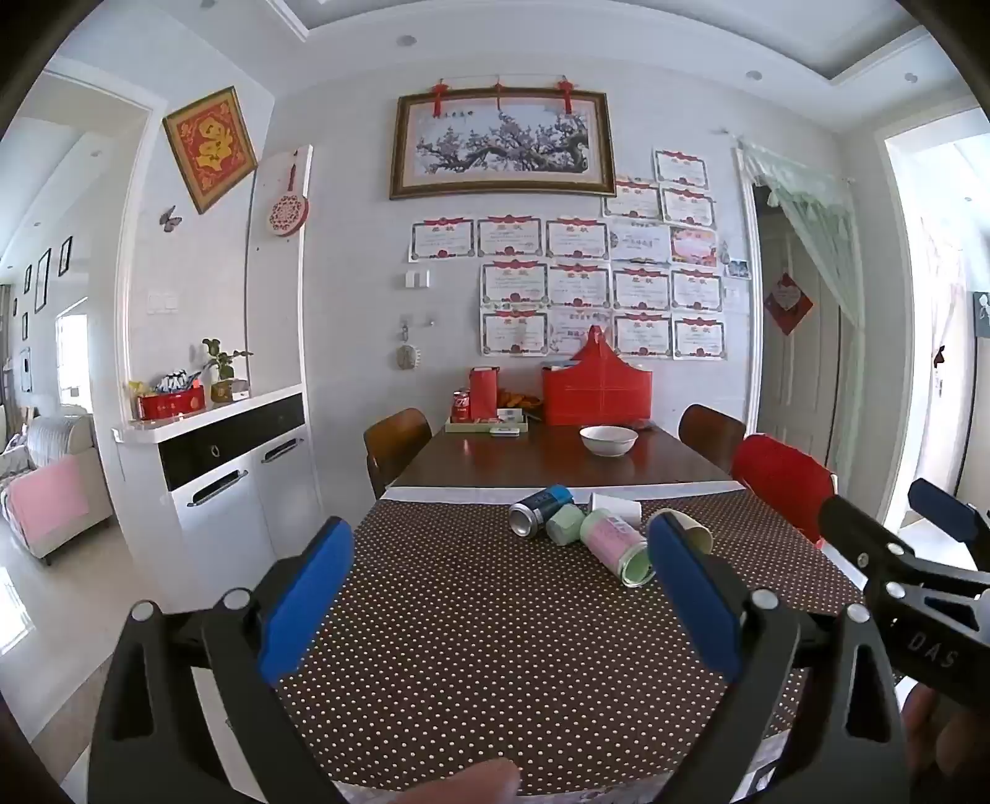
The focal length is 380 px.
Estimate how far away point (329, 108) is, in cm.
134.2
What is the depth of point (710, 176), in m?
1.34
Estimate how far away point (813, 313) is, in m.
1.75
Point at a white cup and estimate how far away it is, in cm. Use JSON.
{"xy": [627, 509], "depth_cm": 60.7}
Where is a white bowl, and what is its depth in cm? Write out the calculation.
Position in the image: (610, 442)
Endpoints: (583, 441), (635, 441)
Size in the image = 635 - 583 = 52 px
True size ~ 14.9 cm
Distance from the camera = focal length * true size / size in the image = 380 * 14.9 / 52 = 108.9 cm
